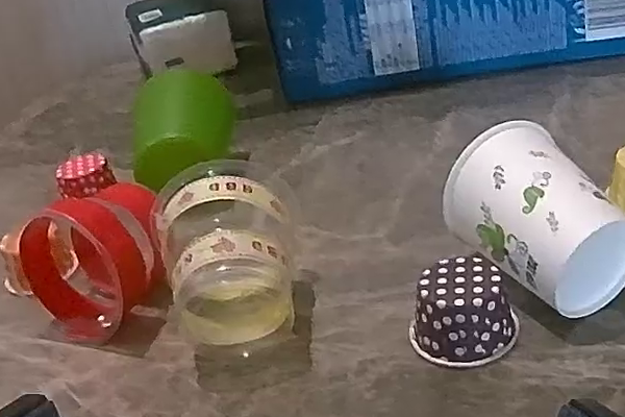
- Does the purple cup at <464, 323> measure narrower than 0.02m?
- no
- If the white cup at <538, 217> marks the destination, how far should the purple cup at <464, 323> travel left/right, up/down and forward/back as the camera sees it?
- right by 0.03m; up by 0.04m; forward by 0.01m
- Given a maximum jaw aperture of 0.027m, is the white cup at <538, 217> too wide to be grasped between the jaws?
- yes
